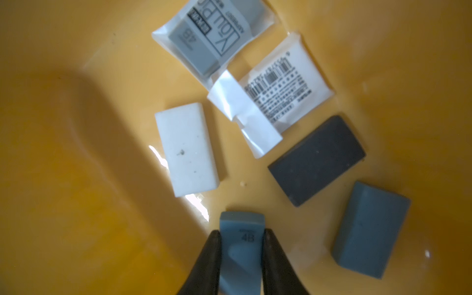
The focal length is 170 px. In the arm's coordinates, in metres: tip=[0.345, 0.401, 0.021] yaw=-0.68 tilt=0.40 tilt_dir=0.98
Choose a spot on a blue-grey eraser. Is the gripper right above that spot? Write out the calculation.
Blue-grey eraser: at (241, 222)
Where the gripper would land: (238, 240)
Gap right in the picture ≈ 0.002 m
Gap up in the picture ≈ 0.015 m
Picture right, in the arm's axes = (cos(yaw), sin(yaw)) = (cos(-0.68), sin(-0.68)) = (0.778, -0.629)
Picture up, in the arm's axes = (-sin(yaw), cos(yaw)) = (0.629, 0.778)
Move = gap right × picture right + gap up × picture up = 0.002 × (0.778, -0.629) + 0.015 × (0.629, 0.778) = (0.011, 0.010) m
New position = tip + move = (0.345, 0.401) + (0.011, 0.010) = (0.356, 0.411) m
Distance to move = √(0.011² + 0.010²) = 0.015 m
Lined up (within 0.02 m)? 0.015 < 0.02, so yes
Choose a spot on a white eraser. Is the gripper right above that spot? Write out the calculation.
White eraser: at (187, 149)
Where the gripper would land: (238, 240)
Gap right in the picture ≈ -0.027 m
Gap up in the picture ≈ 0.050 m
Picture right, in the arm's axes = (cos(yaw), sin(yaw)) = (cos(-0.68), sin(-0.68)) = (0.778, -0.629)
Picture up, in the arm's axes = (-sin(yaw), cos(yaw)) = (0.629, 0.778)
Move = gap right × picture right + gap up × picture up = -0.027 × (0.778, -0.629) + 0.050 × (0.629, 0.778) = (0.010, 0.056) m
New position = tip + move = (0.345, 0.401) + (0.010, 0.056) = (0.355, 0.457) m
Distance to move = √(0.010² + 0.056²) = 0.057 m
Lined up (within 0.02 m)? 0.057 ≥ 0.02, so no
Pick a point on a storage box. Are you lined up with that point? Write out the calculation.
Storage box: at (77, 179)
Where the gripper would land: (238, 240)
Gap right in the picture ≈ -0.082 m
Gap up in the picture ≈ 0.036 m
Picture right, in the arm's axes = (cos(yaw), sin(yaw)) = (cos(-0.68), sin(-0.68)) = (0.778, -0.629)
Picture up, in the arm's axes = (-sin(yaw), cos(yaw)) = (0.629, 0.778)
Move = gap right × picture right + gap up × picture up = -0.082 × (0.778, -0.629) + 0.036 × (0.629, 0.778) = (-0.041, 0.080) m
New position = tip + move = (0.345, 0.401) + (-0.041, 0.080) = (0.304, 0.481) m
Distance to move = √((-0.041)² + 0.080²) = 0.090 m
Lined up (within 0.02 m)? 0.090 ≥ 0.02, so no
